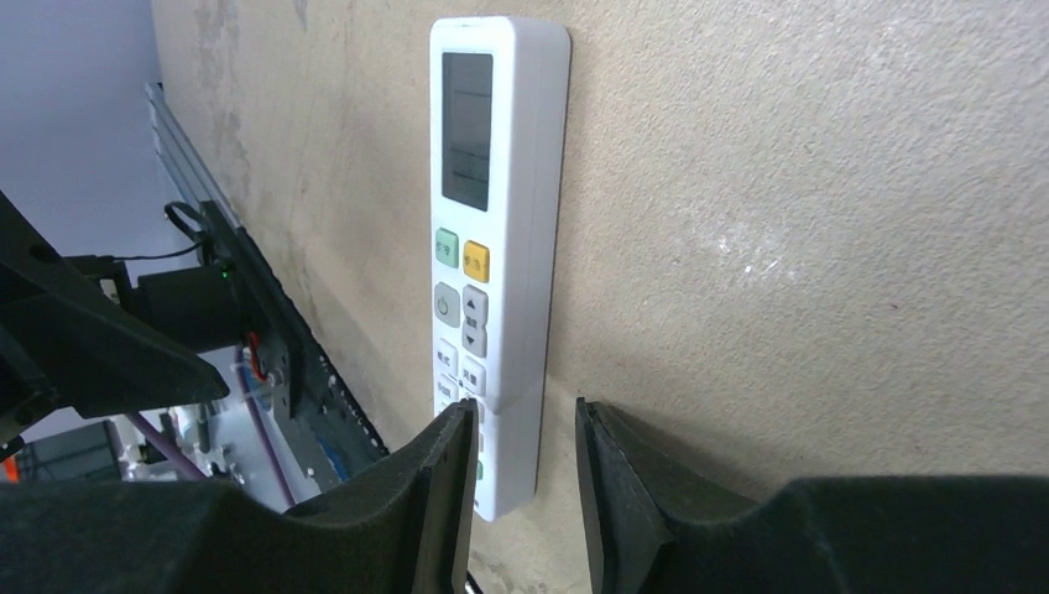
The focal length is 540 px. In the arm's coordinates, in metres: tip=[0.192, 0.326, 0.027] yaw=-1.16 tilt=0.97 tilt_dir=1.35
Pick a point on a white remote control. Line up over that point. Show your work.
White remote control: at (496, 55)
Going straight down, the gripper lands at: (569, 382)
Offset right in the image ≈ -0.005 m
Offset up in the image ≈ 0.087 m
Image right, in the arm's axes = (cos(yaw), sin(yaw)) = (cos(-1.16), sin(-1.16)) = (0.399, -0.917)
Image up, in the arm's axes = (-sin(yaw), cos(yaw)) = (0.917, 0.399)
Move = offset right × image right + offset up × image up = -0.005 × (0.399, -0.917) + 0.087 × (0.917, 0.399) = (0.078, 0.039) m
New position = tip + move = (0.192, 0.326) + (0.078, 0.039) = (0.270, 0.365) m
Distance to move = √(0.078² + 0.039²) = 0.087 m
Lined up already (within 0.02 m)? 0.087 ≥ 0.02, so no
